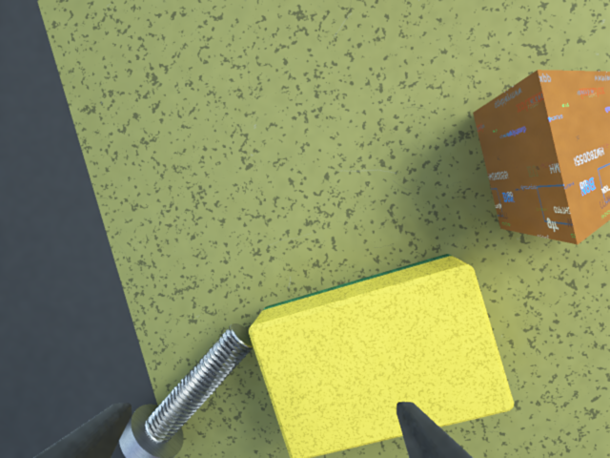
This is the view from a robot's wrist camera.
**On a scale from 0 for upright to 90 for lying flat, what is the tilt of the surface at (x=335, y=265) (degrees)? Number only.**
90

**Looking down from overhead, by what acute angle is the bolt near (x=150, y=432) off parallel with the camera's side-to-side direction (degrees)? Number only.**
49

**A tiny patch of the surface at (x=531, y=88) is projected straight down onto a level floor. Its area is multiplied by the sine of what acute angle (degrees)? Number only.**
0

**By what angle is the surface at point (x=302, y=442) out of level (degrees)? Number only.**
0

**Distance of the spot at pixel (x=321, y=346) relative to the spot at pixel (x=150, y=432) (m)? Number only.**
0.10

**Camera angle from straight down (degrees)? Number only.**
8

